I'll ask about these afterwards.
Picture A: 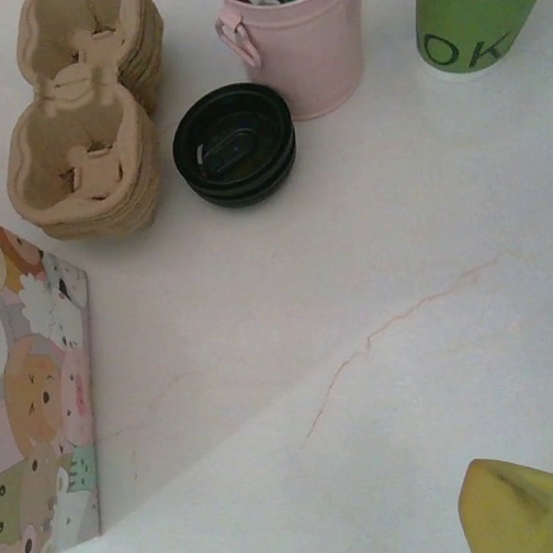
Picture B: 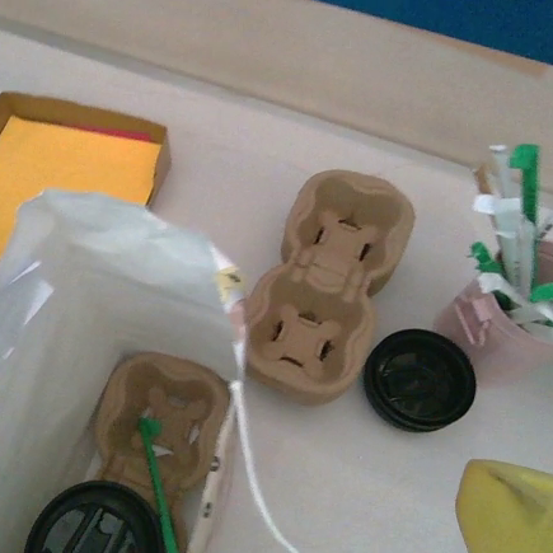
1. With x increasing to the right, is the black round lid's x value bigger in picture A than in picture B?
no
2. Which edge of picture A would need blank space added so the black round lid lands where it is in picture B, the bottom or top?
top
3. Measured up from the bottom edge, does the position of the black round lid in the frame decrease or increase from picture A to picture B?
decrease
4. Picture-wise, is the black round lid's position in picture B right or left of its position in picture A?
right
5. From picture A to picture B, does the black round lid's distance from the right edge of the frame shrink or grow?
shrink
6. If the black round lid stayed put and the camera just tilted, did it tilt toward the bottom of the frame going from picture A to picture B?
no
